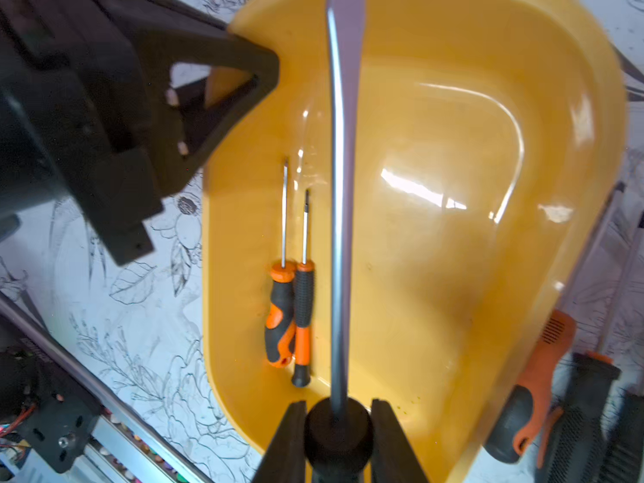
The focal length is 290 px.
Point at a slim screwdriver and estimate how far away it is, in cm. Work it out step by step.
Location: (306, 268)
Edge pixels: (301, 387), (308, 189)
Size in the image = √((308 - 301)² + (387 - 189)²) = 198 px
Physical size ≈ 14.6 cm
Depth = focal length · physical size / size in the image = 290 · 14.6 / 198 = 21.4 cm
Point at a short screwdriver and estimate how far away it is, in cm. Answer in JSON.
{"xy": [280, 327], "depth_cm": 22.0}
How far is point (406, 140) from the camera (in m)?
0.167
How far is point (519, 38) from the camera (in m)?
0.101
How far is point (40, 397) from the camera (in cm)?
29.2
